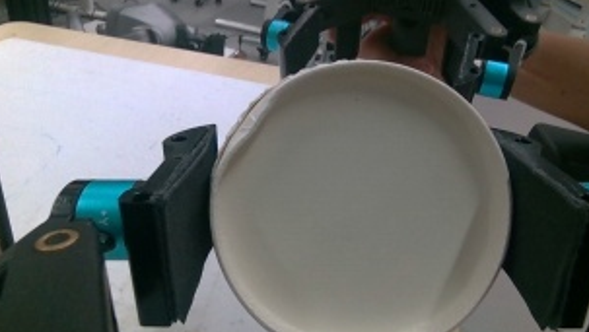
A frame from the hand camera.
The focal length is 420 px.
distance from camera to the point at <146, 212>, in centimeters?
~7.4 cm.
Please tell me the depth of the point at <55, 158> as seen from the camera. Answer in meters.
~0.343 m.
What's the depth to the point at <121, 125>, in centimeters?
~39.7 cm.
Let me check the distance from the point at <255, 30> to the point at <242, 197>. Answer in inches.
~108.7 in.
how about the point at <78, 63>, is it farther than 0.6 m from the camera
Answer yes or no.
No.
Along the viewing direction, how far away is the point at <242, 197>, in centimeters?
~8.8 cm.
